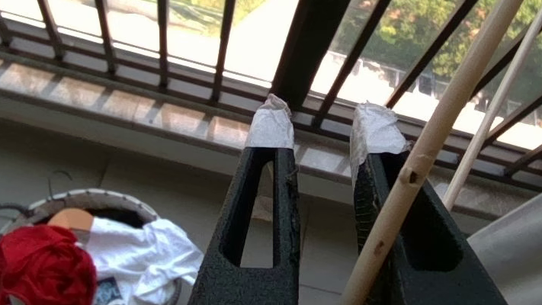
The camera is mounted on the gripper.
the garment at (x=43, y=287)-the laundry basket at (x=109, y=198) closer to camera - The garment
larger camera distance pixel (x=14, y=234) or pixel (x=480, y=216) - Pixel (x=480, y=216)
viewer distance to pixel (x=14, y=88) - 119 centimetres
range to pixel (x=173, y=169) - 146 centimetres
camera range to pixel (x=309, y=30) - 95 centimetres
